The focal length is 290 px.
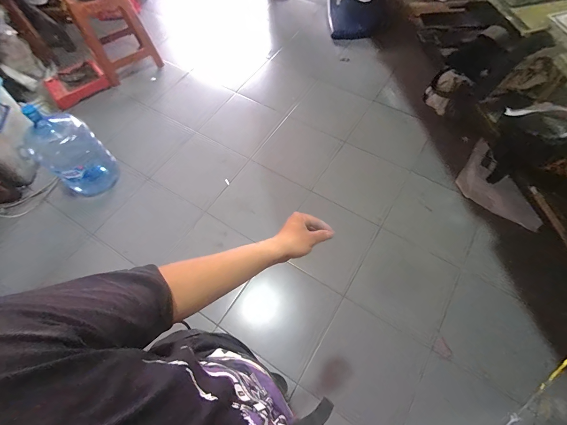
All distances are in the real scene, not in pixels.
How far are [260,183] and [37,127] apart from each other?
1.05m

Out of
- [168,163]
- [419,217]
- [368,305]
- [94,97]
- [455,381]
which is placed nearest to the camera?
[455,381]

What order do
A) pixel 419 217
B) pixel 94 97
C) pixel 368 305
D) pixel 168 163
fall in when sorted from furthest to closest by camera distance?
pixel 94 97 → pixel 168 163 → pixel 419 217 → pixel 368 305

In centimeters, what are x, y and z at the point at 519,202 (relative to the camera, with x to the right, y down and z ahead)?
(115.0, -4.7, 140.5)

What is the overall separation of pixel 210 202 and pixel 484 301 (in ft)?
4.48

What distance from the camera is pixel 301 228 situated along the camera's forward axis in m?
0.45

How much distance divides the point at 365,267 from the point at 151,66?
1.95 m

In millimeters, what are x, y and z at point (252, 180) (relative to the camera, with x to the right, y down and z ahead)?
(-170, -178, 1595)

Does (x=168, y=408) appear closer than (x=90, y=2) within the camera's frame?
Yes

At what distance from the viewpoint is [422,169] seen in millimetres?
1661

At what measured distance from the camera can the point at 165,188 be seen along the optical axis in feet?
5.25

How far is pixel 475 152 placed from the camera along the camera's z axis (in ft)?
5.15

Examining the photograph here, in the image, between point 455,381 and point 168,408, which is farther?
point 455,381

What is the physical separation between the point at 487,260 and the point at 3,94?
8.071ft

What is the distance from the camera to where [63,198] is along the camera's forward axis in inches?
59.34

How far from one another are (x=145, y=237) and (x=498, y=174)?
1.83 meters

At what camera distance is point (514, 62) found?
1.40 meters

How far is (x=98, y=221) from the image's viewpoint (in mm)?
1500

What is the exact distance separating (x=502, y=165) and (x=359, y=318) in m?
1.05

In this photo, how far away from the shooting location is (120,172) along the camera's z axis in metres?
1.59

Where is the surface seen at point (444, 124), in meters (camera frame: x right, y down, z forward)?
(0.961, -0.528, 1.718)

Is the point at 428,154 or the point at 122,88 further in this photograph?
the point at 122,88

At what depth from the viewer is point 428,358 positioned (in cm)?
113.2
